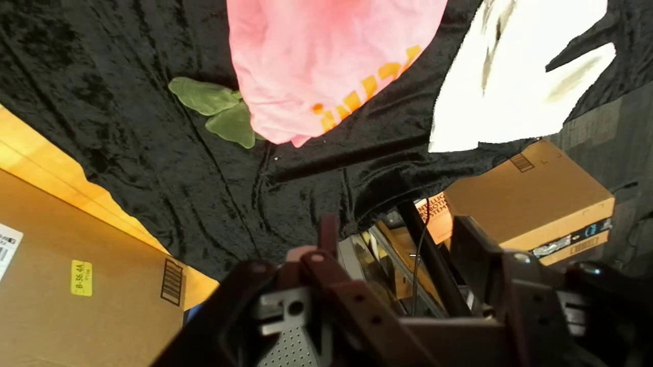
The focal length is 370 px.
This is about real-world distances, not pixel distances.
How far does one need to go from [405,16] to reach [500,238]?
2.409 ft

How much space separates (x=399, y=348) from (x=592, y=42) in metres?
0.610

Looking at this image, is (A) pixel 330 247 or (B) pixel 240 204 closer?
(A) pixel 330 247

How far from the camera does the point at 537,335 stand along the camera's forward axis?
8.1 cm

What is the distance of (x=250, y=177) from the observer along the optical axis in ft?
1.834

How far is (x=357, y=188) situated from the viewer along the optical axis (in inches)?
24.22

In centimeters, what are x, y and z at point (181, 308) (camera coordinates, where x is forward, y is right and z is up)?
(59.5, -23.3, -19.5)

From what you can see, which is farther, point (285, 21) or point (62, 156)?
point (62, 156)

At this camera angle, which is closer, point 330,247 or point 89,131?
point 330,247

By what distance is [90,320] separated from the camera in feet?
1.502

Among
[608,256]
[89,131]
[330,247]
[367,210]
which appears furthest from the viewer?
[608,256]

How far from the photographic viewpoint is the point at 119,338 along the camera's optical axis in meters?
0.476

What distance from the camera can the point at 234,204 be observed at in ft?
1.920

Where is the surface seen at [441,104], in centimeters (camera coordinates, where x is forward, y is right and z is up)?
(52.8, 15.9, 11.4)

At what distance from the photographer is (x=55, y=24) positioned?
1.256 ft

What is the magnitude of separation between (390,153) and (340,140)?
8.4 cm

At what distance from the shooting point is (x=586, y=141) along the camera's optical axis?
6.325ft

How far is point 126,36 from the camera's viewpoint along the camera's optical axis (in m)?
0.403

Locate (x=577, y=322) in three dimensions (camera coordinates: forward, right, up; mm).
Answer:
(114, 76, -42)

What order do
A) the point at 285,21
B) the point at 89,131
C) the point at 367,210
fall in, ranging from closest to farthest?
1. the point at 285,21
2. the point at 89,131
3. the point at 367,210

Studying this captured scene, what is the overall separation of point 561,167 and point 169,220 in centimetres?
98.6

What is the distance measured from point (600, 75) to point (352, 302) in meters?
0.644

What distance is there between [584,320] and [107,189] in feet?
1.824
